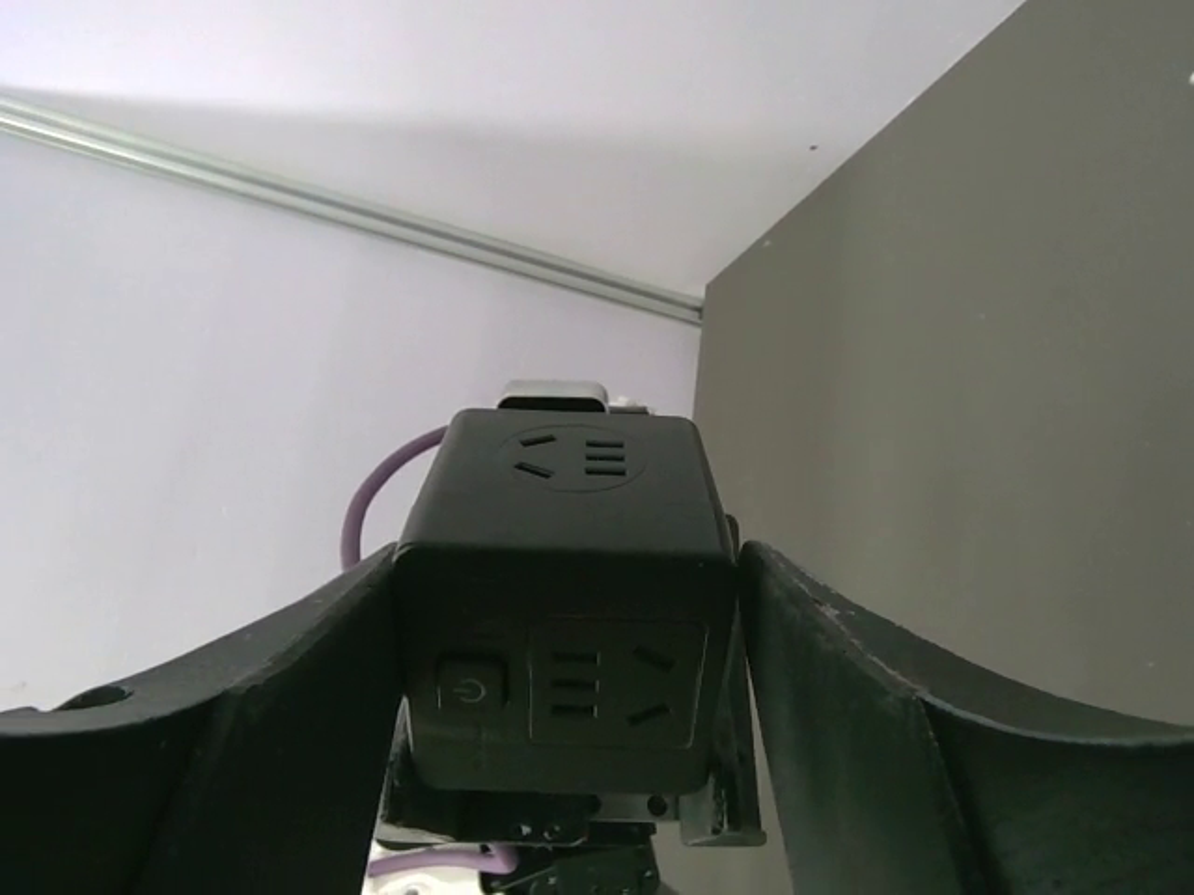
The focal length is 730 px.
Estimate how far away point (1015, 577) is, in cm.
42.9
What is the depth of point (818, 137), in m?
0.679
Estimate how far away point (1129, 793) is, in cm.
4.6
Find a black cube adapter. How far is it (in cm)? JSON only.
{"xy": [566, 558], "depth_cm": 12.0}
